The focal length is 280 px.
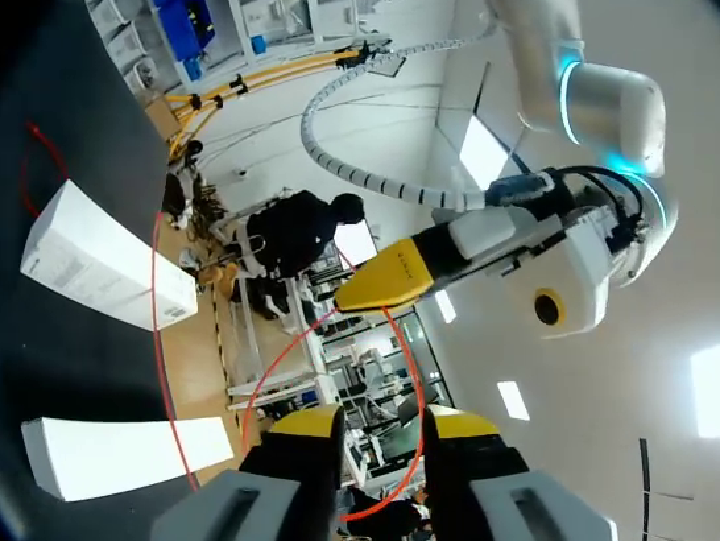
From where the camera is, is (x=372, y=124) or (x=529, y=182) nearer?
(x=529, y=182)

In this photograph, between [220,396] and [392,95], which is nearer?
[220,396]

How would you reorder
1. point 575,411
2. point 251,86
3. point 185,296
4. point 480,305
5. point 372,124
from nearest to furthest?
point 185,296
point 251,86
point 575,411
point 372,124
point 480,305

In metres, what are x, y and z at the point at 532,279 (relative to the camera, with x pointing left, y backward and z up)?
(-0.114, -0.160, -0.004)

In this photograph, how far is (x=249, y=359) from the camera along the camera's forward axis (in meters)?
2.357

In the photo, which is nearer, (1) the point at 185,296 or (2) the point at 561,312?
(2) the point at 561,312

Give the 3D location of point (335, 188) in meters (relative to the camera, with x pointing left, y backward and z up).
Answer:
(0.316, -3.385, 1.034)

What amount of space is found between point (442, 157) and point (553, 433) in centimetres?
347.2

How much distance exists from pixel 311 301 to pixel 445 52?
8.421 feet

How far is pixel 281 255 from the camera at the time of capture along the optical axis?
173.5 cm

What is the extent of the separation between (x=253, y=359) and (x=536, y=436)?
10.956ft

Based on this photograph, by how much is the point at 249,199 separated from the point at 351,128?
1.380 metres

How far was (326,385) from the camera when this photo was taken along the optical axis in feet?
5.781

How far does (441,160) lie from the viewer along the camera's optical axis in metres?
3.117

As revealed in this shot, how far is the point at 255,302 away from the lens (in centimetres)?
300.5

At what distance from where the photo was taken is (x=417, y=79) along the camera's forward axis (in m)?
2.236

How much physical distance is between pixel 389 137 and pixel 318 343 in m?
2.313

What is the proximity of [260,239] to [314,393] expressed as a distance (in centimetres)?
206.4

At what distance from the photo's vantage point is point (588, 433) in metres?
1.510

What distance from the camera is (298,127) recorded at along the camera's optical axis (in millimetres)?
2360

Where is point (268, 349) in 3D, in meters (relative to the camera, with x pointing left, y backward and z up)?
(1.068, -2.995, -0.884)

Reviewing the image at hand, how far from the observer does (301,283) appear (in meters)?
1.958

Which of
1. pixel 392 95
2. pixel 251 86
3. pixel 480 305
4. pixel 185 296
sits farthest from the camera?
pixel 480 305
